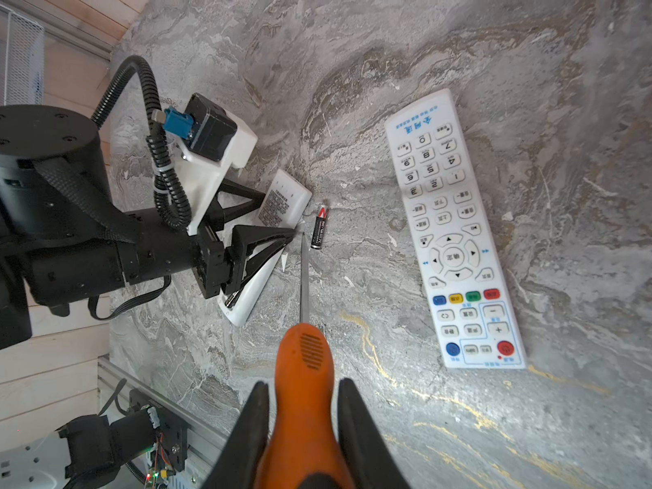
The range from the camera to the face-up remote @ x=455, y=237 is 0.197 metres.
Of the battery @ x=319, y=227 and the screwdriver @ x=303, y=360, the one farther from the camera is the battery.
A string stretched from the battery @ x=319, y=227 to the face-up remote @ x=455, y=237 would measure 0.124 metres.
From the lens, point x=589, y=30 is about 0.179 metres away.
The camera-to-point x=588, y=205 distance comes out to 0.180 metres.
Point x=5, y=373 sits 0.510 metres from the camera.
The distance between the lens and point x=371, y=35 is 0.252 metres.
